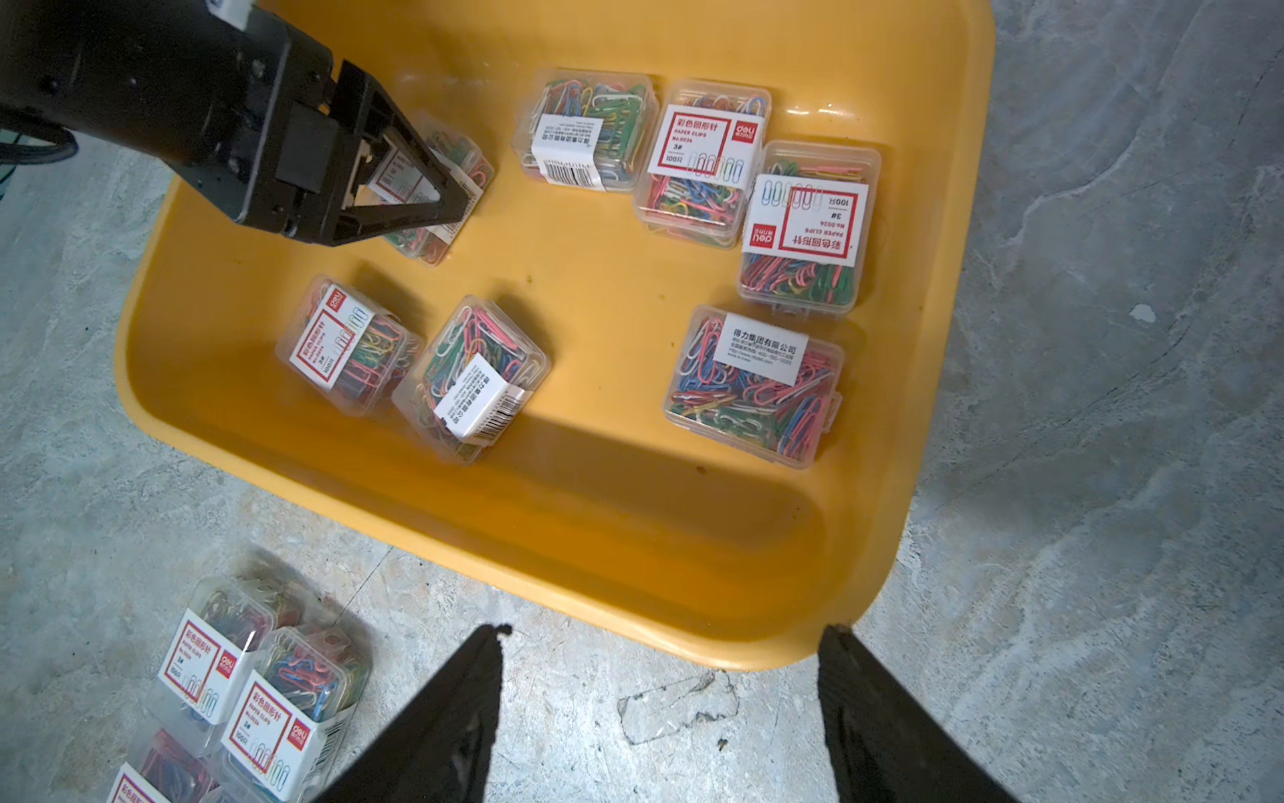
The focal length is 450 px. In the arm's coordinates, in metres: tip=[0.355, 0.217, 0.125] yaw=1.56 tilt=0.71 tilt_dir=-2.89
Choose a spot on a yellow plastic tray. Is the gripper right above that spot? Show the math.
Yellow plastic tray: at (706, 550)
Going straight down, the gripper lands at: (698, 591)
Gap right in the picture ≈ -0.002 m
Gap up in the picture ≈ 0.009 m
Picture right, in the arm's axes = (cos(yaw), sin(yaw)) = (cos(1.56), sin(1.56)) = (0.011, 1.000)
Picture up, in the arm's axes = (-sin(yaw), cos(yaw)) = (-1.000, 0.011)
Move = gap right × picture right + gap up × picture up = -0.002 × (0.011, 1.000) + 0.009 × (-1.000, 0.011) = (-0.009, -0.002) m
Target = tip + move = (0.355, 0.217) + (-0.009, -0.002) = (0.346, 0.215) m
Distance to move = √((-0.009)² + (-0.002)²) = 0.009 m
Lined up (within 0.02 m)? 0.009 < 0.02, so yes
